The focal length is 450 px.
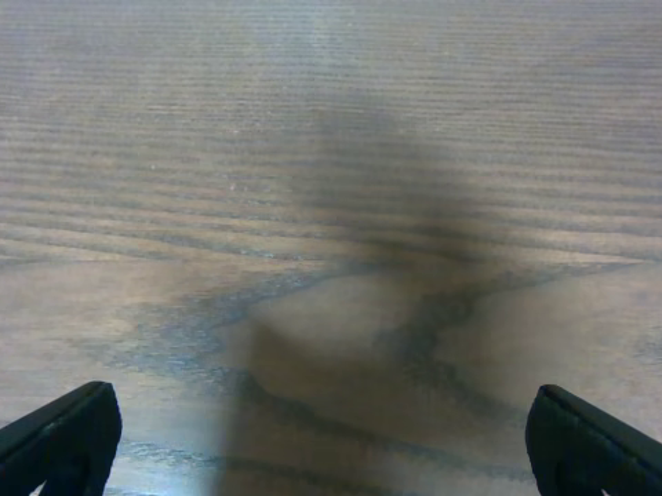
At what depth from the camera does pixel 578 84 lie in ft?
0.723

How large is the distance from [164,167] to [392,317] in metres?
0.122

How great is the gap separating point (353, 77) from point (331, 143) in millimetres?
40

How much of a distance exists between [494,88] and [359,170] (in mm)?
81

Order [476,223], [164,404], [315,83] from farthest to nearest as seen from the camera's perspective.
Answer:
[315,83], [476,223], [164,404]

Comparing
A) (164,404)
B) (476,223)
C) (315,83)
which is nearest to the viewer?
(164,404)

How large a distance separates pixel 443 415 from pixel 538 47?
0.187 m

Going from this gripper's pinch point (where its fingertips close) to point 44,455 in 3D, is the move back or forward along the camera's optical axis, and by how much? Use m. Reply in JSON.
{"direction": "back", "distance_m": 0.025}

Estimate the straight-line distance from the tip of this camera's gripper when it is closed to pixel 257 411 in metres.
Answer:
0.079

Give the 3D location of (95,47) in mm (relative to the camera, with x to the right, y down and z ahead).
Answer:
(-123, -105, 229)

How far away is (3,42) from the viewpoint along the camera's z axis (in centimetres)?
23.1

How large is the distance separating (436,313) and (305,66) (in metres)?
0.137

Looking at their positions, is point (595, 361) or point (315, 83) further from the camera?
point (315, 83)

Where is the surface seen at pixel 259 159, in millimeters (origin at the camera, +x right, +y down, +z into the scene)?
(-33, -41, 205)

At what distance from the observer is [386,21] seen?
9.27 inches

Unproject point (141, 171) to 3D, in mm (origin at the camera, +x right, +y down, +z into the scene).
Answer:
(-87, -35, 203)

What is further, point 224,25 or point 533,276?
point 224,25

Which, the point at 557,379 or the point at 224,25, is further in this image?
the point at 224,25

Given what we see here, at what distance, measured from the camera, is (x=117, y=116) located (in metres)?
0.213

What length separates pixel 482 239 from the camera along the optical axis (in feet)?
0.626

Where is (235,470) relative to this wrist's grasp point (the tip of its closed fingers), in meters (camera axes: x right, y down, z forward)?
(-0.031, 0.046, 0.063)

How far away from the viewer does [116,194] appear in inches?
7.80

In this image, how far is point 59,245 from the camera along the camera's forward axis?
189mm

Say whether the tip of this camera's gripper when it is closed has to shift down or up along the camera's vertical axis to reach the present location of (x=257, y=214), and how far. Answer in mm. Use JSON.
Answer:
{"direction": "up", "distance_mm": 48}

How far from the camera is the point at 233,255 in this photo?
0.616ft

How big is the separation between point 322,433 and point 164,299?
0.082 metres

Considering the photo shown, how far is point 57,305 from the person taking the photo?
18.0 cm
